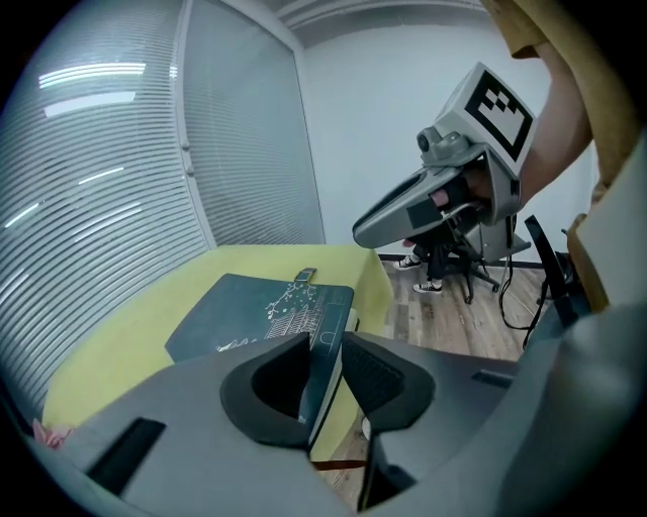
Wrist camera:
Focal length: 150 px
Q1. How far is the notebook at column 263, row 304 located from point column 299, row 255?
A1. roughly 19.2 cm

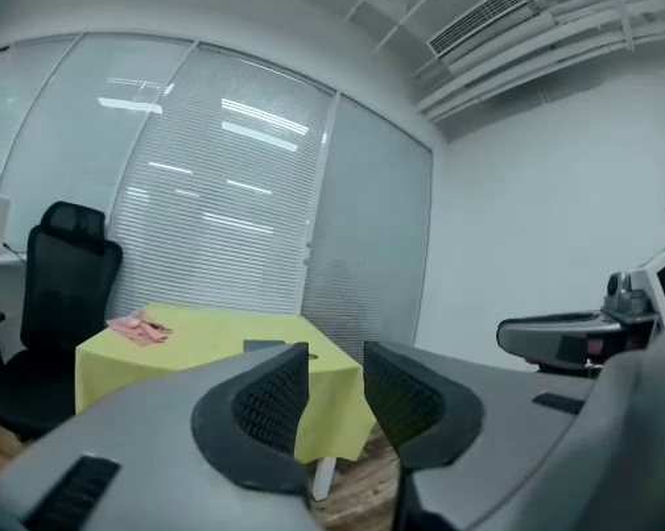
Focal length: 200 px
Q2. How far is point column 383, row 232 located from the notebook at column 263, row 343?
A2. roughly 109.8 cm

